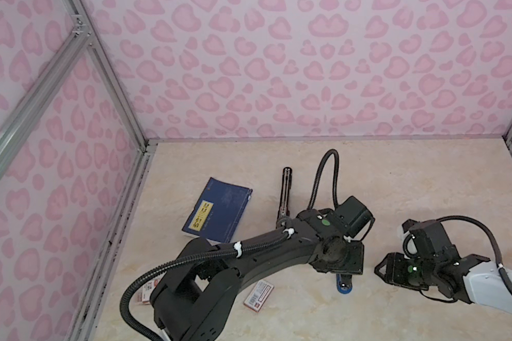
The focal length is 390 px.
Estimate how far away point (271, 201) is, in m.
1.081
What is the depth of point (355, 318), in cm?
87.6
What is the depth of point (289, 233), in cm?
58.3
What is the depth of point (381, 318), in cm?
87.6
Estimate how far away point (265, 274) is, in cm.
56.2
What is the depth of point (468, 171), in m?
1.160
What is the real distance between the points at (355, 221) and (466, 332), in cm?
39.9
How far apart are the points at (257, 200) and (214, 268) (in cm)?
56.7
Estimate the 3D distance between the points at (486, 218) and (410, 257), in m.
0.367
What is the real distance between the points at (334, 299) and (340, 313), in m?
0.033
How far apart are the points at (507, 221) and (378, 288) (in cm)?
41.8
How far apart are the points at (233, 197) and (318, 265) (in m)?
0.371
